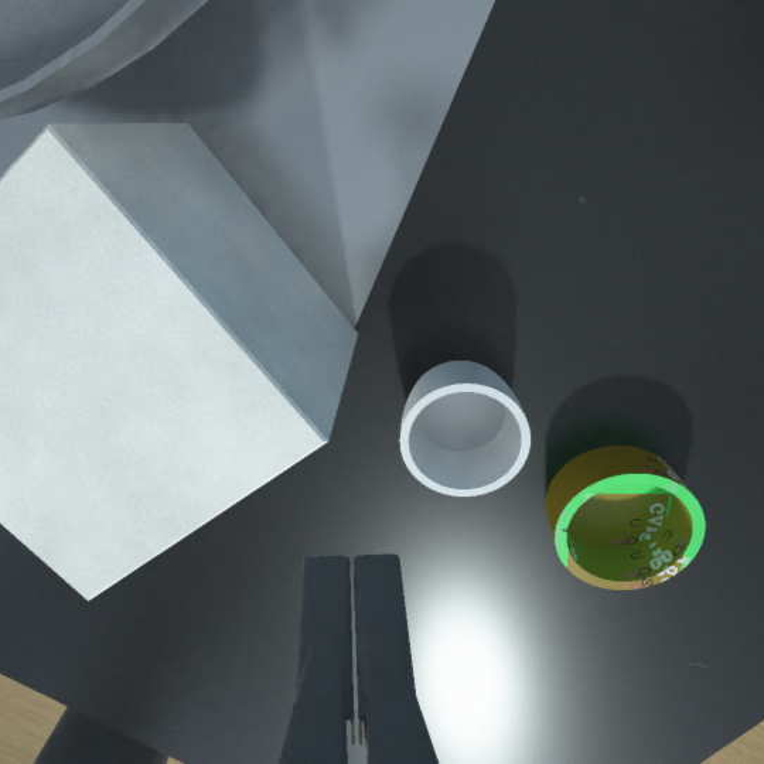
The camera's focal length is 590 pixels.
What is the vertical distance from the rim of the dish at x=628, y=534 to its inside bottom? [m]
0.019 m
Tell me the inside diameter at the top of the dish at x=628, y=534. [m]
0.045 m
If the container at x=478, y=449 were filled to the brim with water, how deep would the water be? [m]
0.024 m
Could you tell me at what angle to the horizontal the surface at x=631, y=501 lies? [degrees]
0 deg
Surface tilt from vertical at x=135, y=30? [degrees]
1 deg
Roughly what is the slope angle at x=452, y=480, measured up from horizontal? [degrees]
88 deg
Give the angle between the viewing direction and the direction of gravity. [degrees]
24 deg
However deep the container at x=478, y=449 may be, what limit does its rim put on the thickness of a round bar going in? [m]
0.039 m
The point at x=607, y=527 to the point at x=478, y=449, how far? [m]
0.066 m
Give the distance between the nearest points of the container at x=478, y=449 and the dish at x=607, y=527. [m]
0.027 m
